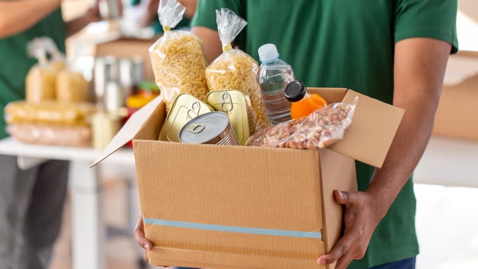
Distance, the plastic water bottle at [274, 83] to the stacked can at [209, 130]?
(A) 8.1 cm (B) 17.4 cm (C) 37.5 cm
(B)
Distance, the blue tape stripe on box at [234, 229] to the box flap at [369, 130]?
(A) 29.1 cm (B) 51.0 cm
(A)
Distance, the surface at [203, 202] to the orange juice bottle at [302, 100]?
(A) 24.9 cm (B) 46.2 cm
(A)
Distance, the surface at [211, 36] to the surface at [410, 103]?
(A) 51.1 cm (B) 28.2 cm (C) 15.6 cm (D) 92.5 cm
(A)
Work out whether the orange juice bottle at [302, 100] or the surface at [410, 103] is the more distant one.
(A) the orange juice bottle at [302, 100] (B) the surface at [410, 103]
(B)
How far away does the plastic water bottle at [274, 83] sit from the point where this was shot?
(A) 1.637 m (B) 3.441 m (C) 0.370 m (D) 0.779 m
(A)
